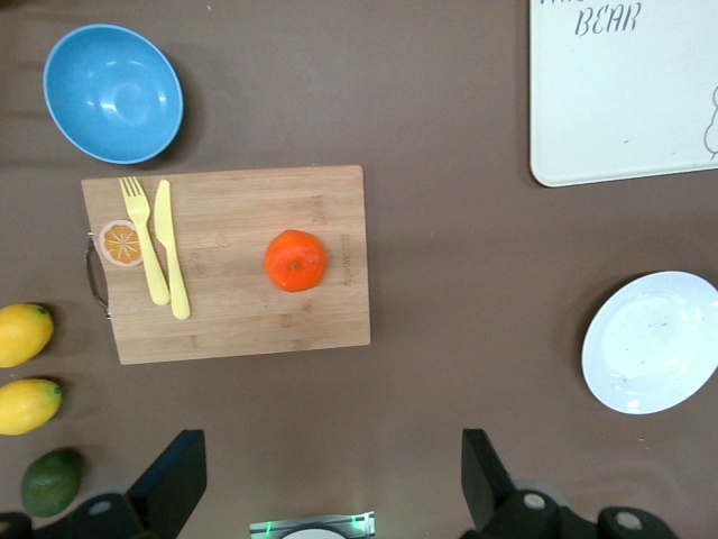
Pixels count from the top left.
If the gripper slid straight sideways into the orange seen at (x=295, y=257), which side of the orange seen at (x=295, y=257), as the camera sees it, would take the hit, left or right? right
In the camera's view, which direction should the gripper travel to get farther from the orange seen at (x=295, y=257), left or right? right
